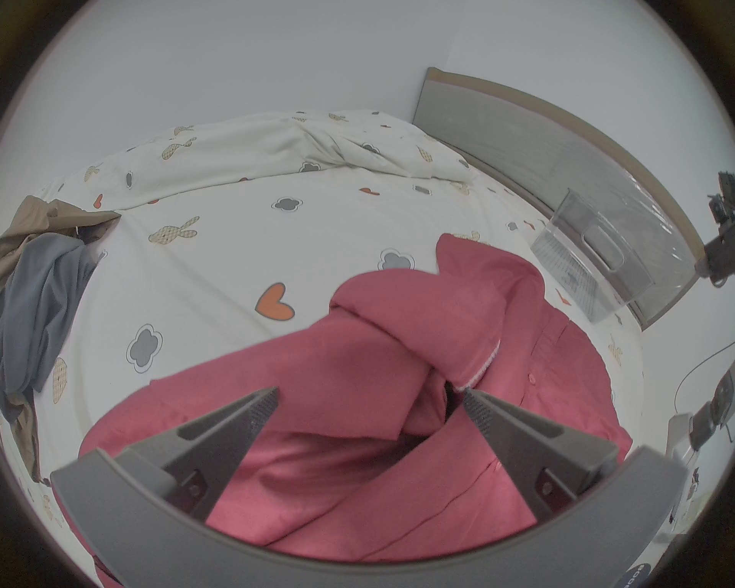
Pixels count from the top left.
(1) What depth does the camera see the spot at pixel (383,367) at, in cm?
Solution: 10.1 centimeters
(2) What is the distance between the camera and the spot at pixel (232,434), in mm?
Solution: 55 millimeters
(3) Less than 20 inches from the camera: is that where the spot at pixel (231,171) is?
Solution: yes
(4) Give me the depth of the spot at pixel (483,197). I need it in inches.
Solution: 17.9 inches
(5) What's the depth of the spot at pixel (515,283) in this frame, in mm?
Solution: 200 millimeters
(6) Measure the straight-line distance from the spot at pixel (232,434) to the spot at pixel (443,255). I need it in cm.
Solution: 26.2 centimeters
